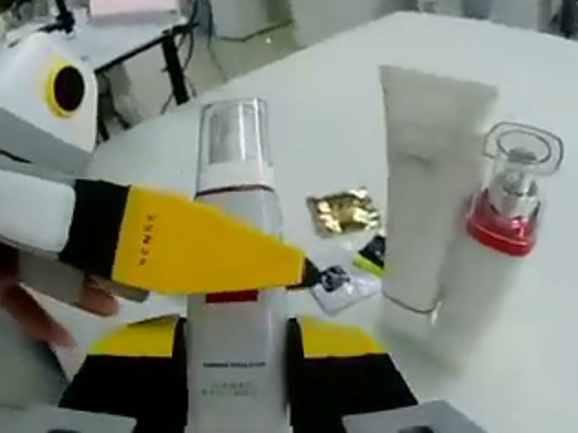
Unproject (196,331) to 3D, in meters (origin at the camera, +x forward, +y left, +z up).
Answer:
(0.107, 0.026, -0.034)

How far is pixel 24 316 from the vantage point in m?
0.160

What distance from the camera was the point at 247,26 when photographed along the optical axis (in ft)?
11.299

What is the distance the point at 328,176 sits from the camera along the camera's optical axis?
1.436ft

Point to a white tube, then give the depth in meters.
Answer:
[428,185], 0.194 meters

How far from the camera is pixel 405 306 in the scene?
0.840 feet

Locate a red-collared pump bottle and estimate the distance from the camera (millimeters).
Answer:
[492,242], 170 millimeters

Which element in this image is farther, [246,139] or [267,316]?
[246,139]

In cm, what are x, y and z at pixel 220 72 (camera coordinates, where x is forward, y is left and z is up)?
(284.4, 52.8, 112.6)

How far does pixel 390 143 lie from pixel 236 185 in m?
0.102

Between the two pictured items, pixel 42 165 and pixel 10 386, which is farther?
pixel 10 386

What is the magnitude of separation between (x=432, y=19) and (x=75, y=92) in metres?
1.090

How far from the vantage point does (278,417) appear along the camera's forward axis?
0.097m

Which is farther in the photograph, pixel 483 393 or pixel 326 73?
pixel 326 73

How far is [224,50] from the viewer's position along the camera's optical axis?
330.9cm

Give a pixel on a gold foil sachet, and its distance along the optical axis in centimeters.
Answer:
(342, 212), 38.6 centimeters

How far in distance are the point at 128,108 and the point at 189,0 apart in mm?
1601

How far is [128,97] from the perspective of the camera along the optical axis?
1.993 metres

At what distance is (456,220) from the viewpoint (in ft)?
0.637

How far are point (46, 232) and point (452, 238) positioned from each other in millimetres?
190
